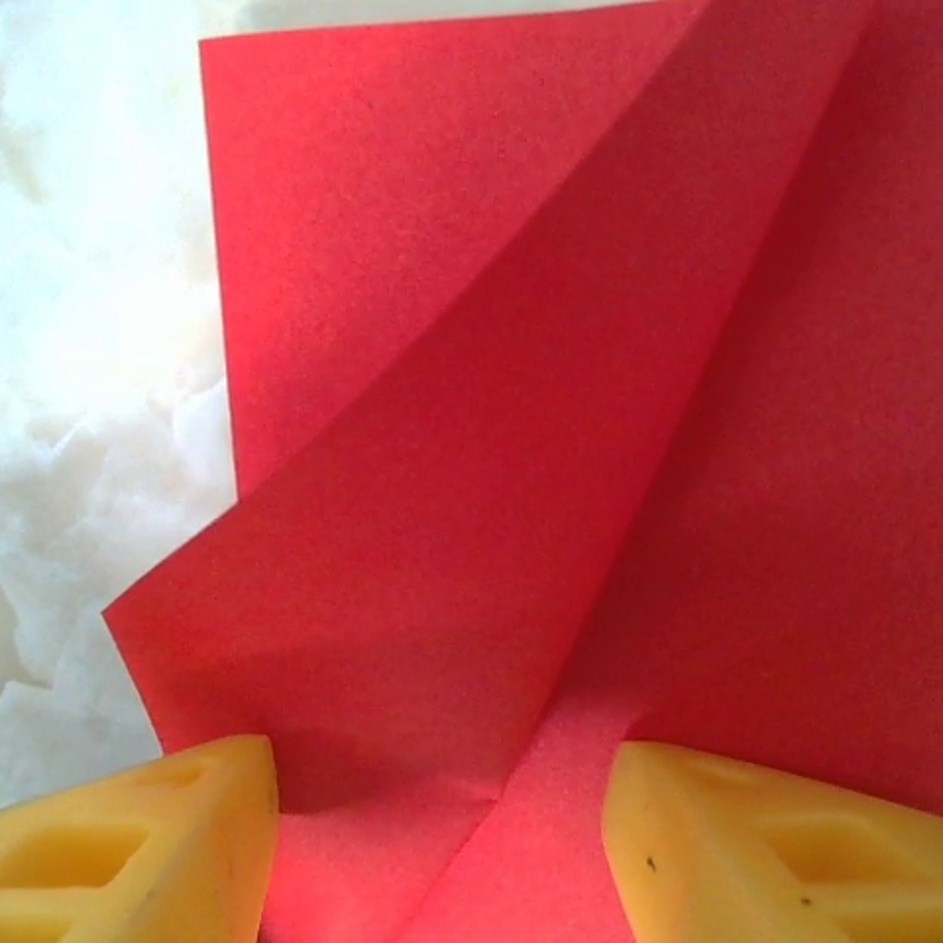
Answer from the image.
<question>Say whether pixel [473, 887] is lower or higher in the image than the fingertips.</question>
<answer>lower</answer>
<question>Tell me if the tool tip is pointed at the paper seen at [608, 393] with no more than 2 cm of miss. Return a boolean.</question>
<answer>false</answer>
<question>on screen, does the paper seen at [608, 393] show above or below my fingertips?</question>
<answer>above</answer>
